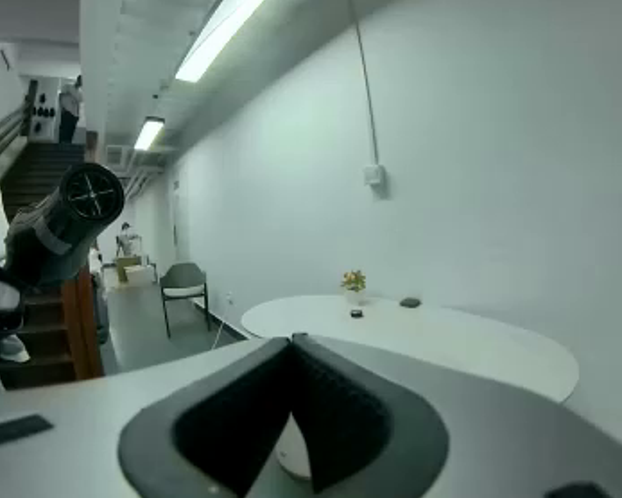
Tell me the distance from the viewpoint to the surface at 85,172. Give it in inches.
About 5.4 inches.
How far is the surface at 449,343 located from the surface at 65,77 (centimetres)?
It comes to 736.7 centimetres.
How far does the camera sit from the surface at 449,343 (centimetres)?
78.2 centimetres or so.
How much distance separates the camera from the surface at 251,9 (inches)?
Maybe 39.2 inches.
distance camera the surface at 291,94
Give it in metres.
Approximately 1.570 metres.
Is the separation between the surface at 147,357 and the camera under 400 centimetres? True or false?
True
